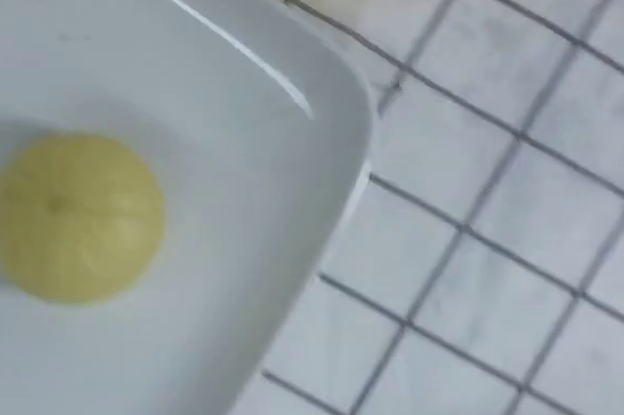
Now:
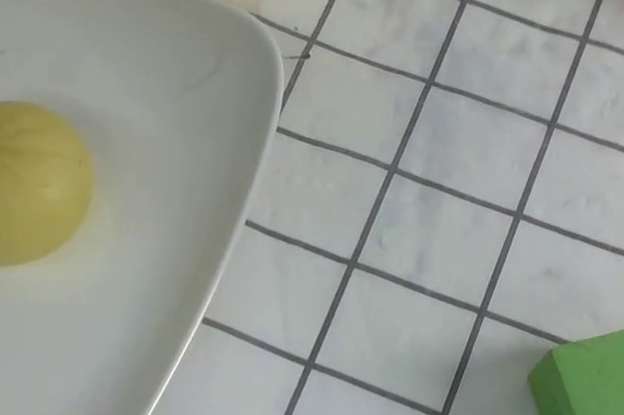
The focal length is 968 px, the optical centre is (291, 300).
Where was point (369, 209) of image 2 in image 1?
[432, 267]
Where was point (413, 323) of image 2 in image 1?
[459, 398]
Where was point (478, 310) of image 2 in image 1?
[521, 386]
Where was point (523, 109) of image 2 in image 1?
[609, 180]
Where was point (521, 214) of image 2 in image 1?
[582, 293]
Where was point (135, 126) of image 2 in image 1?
[199, 150]
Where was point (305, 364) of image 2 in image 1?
out of view
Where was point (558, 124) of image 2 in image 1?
out of view
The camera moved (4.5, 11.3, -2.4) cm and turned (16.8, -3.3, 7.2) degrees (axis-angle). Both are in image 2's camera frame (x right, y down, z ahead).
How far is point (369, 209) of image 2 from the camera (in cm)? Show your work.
Match in image 1: (432, 267)
Lens distortion: small
Corrected for the turn = (432, 267) rotated by (-16.8, 3.3, -7.2) degrees = (508, 535)
Disparity in y = 535 − 209 = 326 px
Pixels from centre = 535 − 300 = 235 px
Depth = (focal length × move down − pixels from centre × move ahead) ÷ disparity = (968 × 11.3 − 235 × (-2.4)) ÷ 326 = (10938.4 − (-564)) ÷ 326 = 11502.4 ÷ 326 = 35.3 cm
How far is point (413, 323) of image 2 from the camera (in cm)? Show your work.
Match in image 1: (459, 398)
Lens distortion: small
Corrected for the turn = (459, 398) rotated by (-16.8, 3.3, -7.2) degrees = (563, 677)
Disparity in y = 677 − 323 = 354 px
Pixels from centre = 677 − 300 = 377 px
Depth = (focal length × move down − pixels from centre × move ahead) ÷ disparity = (968 × 11.3 − 377 × (-2.4)) ÷ 354 = (10938.4 − (-904.8)) ÷ 354 = 11843.2 ÷ 354 = 33.5 cm
